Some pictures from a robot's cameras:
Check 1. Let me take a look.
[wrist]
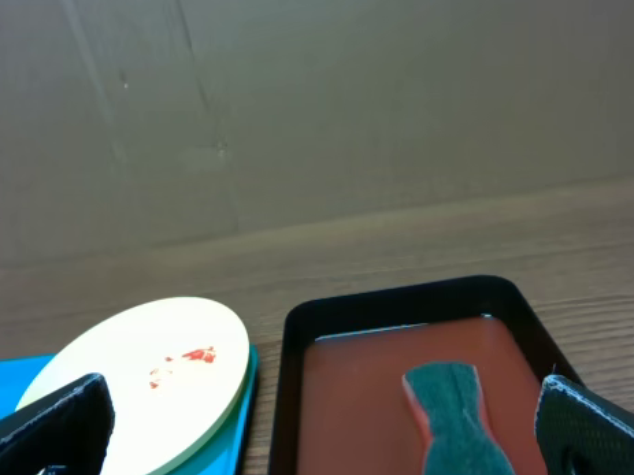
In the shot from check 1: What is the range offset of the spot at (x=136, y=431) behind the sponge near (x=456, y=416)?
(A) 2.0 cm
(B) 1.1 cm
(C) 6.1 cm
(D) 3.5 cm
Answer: C
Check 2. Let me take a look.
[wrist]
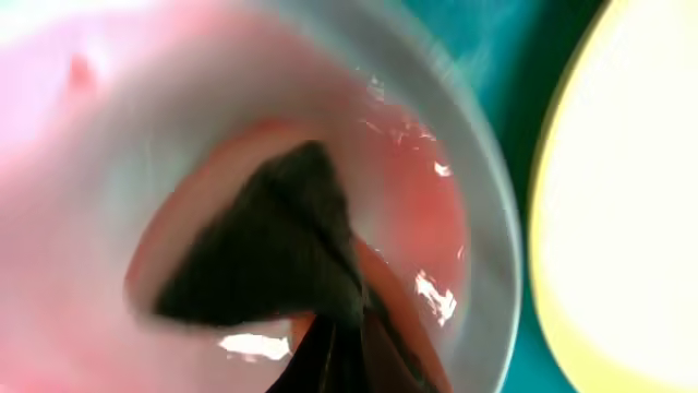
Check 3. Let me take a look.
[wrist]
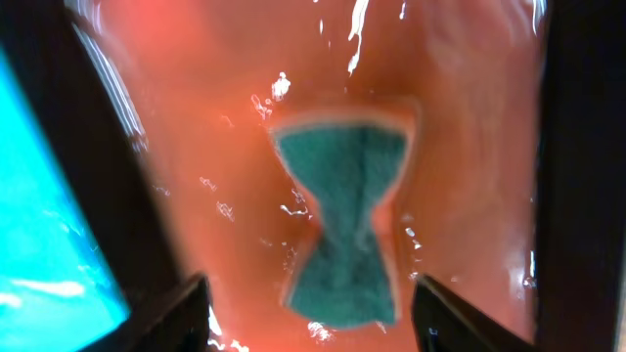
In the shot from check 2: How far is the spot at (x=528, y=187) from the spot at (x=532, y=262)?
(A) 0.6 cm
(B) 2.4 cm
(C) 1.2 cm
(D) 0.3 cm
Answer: B
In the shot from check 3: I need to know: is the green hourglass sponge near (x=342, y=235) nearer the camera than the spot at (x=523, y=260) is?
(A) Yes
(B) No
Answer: A
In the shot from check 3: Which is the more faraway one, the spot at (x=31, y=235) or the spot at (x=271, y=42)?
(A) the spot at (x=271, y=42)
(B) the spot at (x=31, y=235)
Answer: B
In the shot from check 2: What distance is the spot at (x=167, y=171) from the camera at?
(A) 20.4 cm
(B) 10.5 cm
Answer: B
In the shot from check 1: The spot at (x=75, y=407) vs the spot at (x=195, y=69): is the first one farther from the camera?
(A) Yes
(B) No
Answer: B
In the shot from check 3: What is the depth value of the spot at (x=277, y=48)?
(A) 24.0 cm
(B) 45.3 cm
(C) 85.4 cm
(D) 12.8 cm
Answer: D
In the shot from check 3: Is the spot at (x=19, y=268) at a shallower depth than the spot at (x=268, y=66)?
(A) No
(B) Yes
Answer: A
